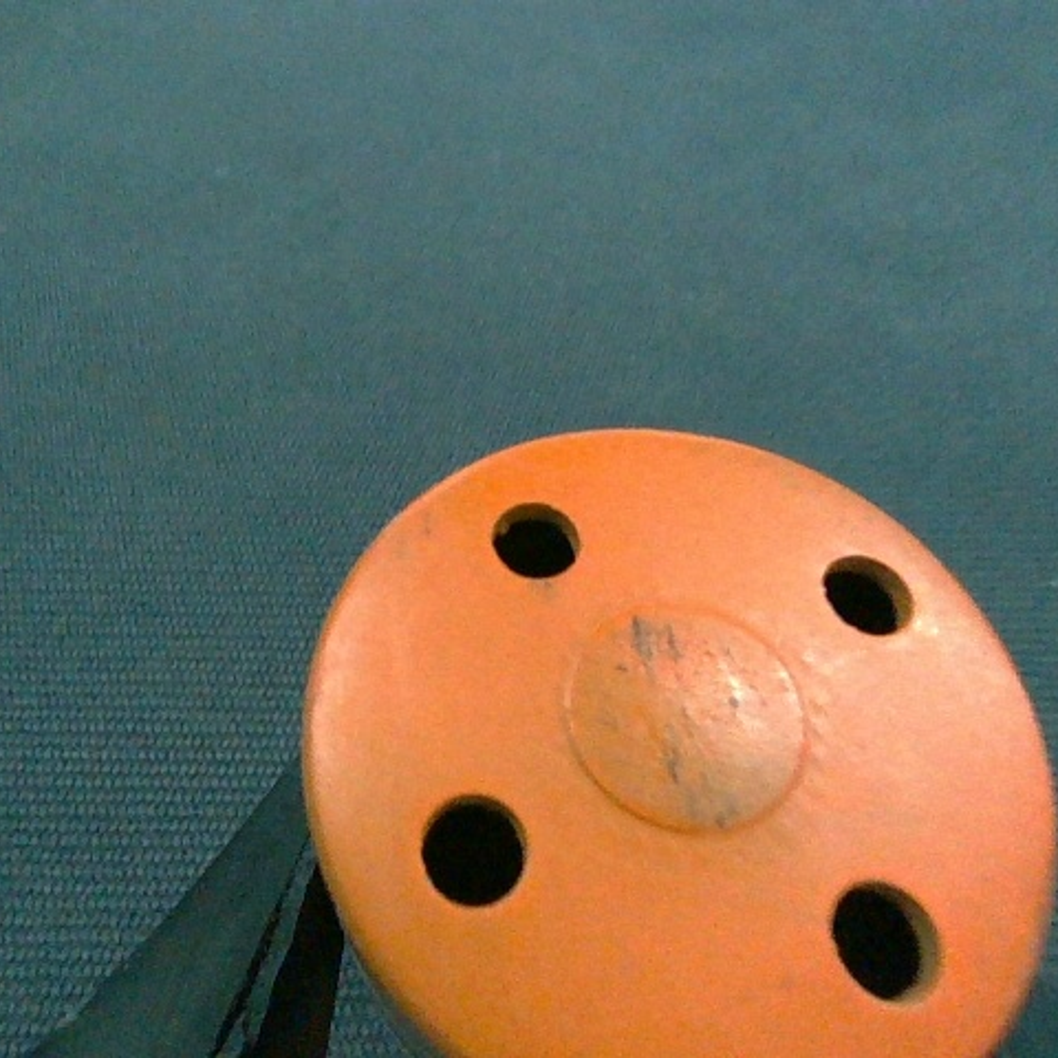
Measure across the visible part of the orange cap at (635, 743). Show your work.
Actual size ≈ 5.4 cm
Opposite edges: (305, 743), (1041, 743)
Size in pixels = 1041 − 305 = 736 px
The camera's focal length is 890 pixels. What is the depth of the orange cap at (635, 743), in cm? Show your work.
Distance from the camera = focal length × actual size ÷ size in pixels = 890 × 5.4 ÷ 736 = 6.5 cm
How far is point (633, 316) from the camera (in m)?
0.244
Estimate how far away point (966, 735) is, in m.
0.064
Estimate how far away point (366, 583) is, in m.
0.069
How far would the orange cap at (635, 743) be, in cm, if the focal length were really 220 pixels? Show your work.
Distance from the camera = focal length × actual size ÷ size in pixels = 220 × 5.4 ÷ 736 = 1.6 cm
